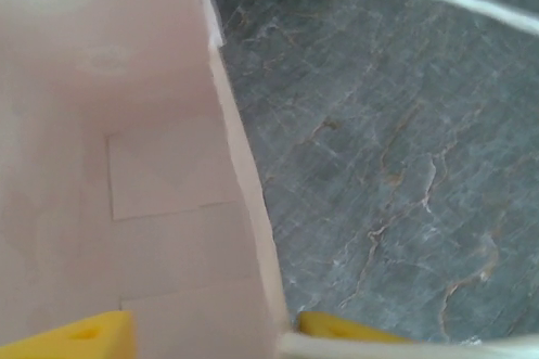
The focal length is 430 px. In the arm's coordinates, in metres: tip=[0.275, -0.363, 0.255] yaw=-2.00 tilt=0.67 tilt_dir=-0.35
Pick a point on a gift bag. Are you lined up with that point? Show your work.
Gift bag: pixel (135, 175)
Going straight down, the gripper lands at: (239, 284)
Offset right in the image ≈ -0.083 m
Offset up in the image ≈ 0.088 m
Image right, in the arm's axes = (cos(yaw), sin(yaw)) = (cos(-2.00), sin(-2.00)) = (-0.416, -0.909)
Image up, in the arm's axes = (-sin(yaw), cos(yaw)) = (0.909, -0.416)
Move = offset right × image right + offset up × image up = -0.083 × (-0.416, -0.909) + 0.088 × (0.909, -0.416) = (0.115, 0.039) m
New position = tip + move = (0.275, -0.363) + (0.115, 0.039) = (0.390, -0.324) m
Length of the move = √(0.115² + 0.039²) = 0.121 m
Lined up (within 0.02 m)? 0.121 ≥ 0.02, so no
